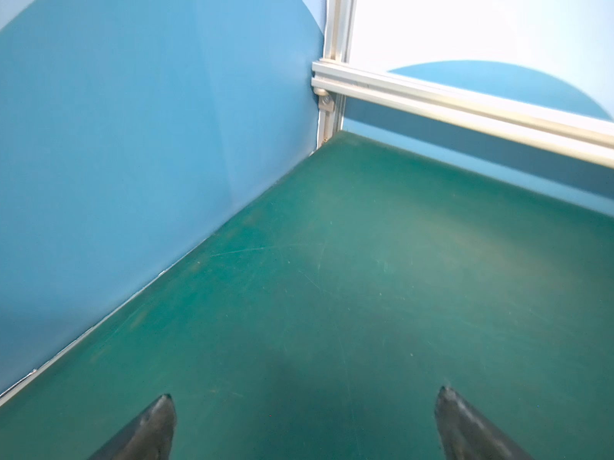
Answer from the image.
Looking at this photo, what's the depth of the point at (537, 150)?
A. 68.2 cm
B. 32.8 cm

B

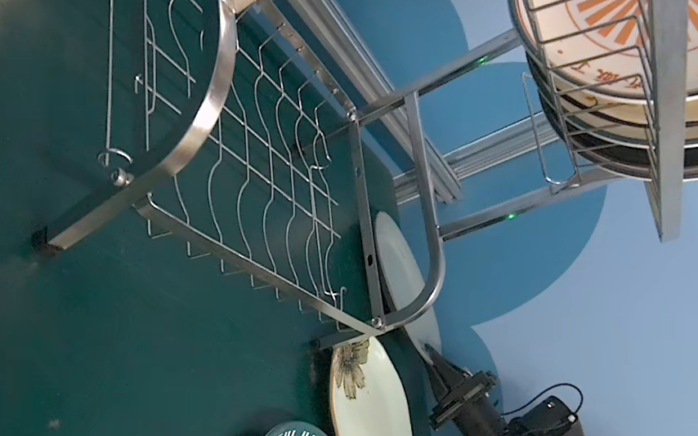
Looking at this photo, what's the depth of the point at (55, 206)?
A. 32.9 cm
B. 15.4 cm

A

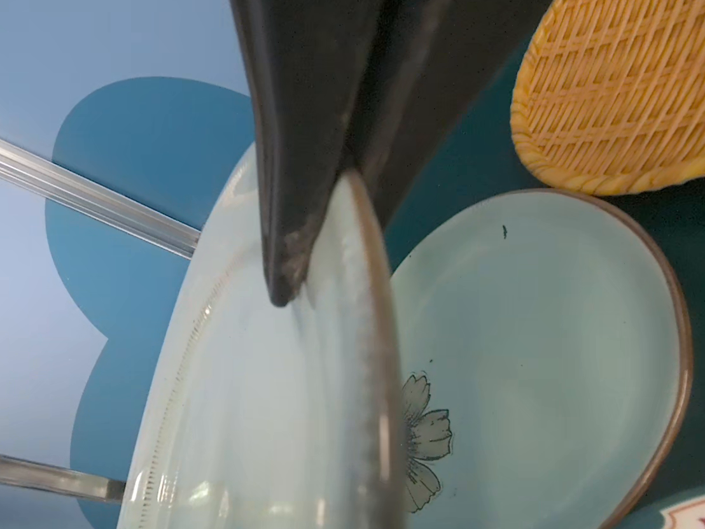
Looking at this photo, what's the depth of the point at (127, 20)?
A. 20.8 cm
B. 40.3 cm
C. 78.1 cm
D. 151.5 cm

B

